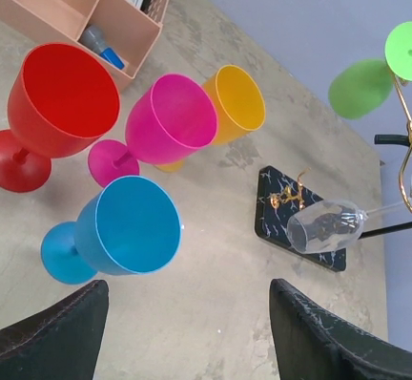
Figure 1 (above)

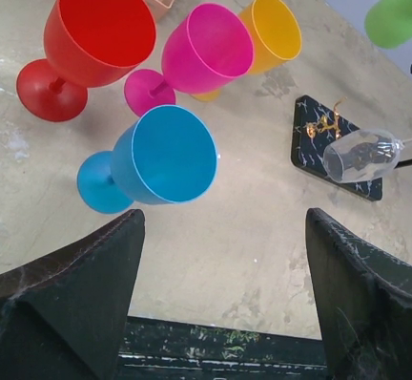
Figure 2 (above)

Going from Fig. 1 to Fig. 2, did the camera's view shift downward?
yes
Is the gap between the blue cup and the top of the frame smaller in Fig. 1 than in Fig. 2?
no
